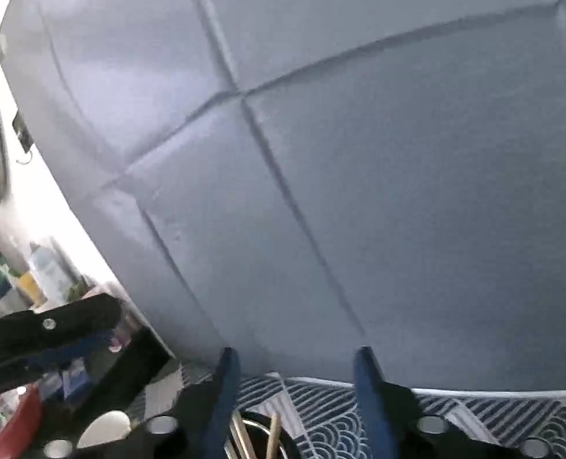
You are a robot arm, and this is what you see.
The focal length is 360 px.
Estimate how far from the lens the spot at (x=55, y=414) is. 43.8 cm.
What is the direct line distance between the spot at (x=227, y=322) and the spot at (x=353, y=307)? 18.2 cm.
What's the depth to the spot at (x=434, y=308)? 25.7 cm.
